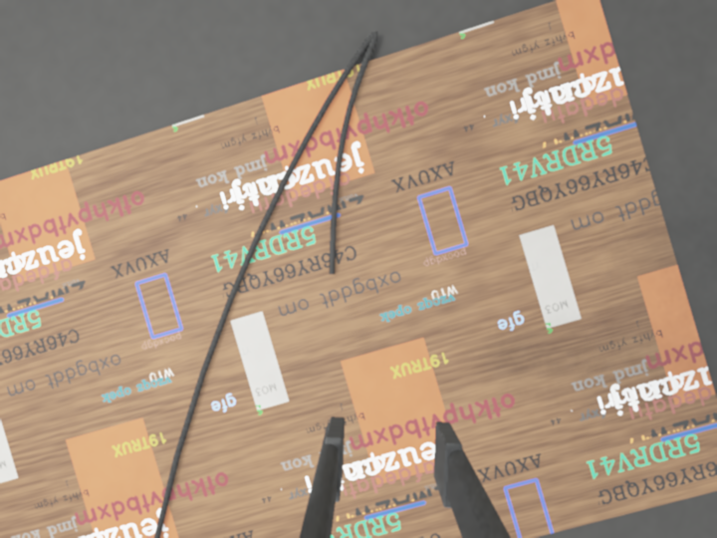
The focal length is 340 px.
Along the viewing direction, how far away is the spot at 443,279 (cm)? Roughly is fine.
23

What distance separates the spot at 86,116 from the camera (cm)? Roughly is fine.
24

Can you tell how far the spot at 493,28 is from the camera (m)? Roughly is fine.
0.23

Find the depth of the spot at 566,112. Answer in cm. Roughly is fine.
23

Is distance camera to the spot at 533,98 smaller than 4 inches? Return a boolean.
false

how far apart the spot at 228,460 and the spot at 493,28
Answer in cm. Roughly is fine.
35

